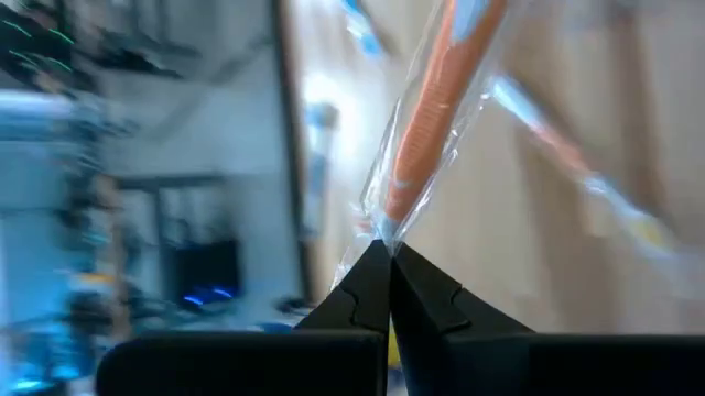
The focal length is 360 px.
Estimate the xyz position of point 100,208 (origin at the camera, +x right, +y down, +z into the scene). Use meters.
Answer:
(-1.988, 0.058, 2.767)

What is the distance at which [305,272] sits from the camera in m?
0.525

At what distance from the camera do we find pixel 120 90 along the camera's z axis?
112.93 inches

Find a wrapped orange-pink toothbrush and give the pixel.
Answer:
(434, 110)

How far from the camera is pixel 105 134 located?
2841 millimetres

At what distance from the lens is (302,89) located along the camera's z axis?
0.500m

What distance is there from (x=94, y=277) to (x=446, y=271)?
3297mm

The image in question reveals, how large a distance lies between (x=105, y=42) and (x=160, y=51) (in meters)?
0.387

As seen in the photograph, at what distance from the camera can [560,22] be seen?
253mm

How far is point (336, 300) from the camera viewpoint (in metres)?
0.068

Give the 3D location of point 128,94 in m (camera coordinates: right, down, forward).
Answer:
(-1.851, -0.876, 2.891)

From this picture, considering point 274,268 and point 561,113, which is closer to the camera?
point 561,113

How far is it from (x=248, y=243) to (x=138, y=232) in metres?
0.951

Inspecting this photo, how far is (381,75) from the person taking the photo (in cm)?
38.7

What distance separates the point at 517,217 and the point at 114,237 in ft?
10.590

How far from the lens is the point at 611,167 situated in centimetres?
23.8

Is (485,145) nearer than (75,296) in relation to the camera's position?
Yes

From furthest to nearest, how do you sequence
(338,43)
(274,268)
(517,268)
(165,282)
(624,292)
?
(165,282), (274,268), (338,43), (517,268), (624,292)
